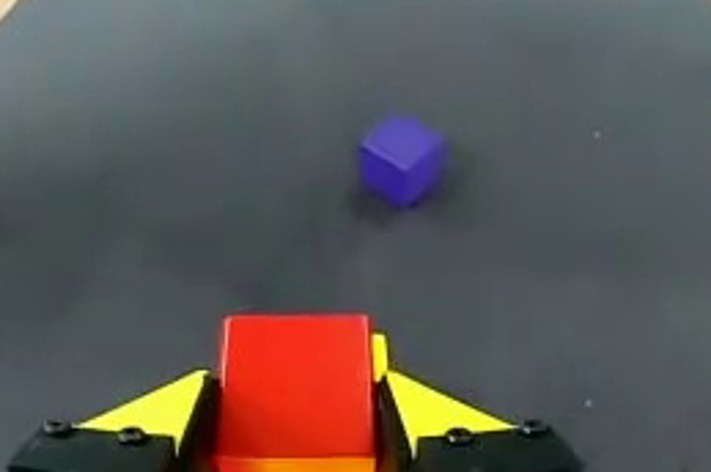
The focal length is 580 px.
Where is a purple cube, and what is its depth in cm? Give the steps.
Location: (399, 155)
Edge pixels: (379, 193), (424, 124)
Apparent size = √((424 - 379)² + (193 - 124)²) = 82 px
Actual size ≈ 4.2 cm
Depth = focal length × actual size / apparent size = 580 × 4.2 / 82 = 29.7 cm
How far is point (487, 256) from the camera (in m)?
0.267
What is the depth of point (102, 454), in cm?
7.3
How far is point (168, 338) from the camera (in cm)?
24.9
